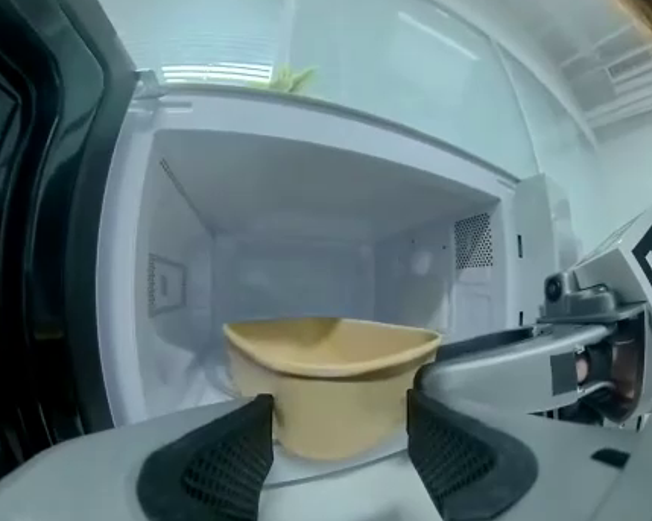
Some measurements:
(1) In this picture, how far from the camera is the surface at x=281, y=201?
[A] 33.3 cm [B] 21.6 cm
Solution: B
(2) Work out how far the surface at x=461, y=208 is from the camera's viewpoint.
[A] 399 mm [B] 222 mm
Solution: B
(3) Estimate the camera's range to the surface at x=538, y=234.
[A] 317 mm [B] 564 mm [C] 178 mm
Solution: C
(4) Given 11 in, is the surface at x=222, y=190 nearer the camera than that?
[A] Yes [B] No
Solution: A
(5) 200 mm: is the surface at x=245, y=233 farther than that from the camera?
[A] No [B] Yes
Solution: B
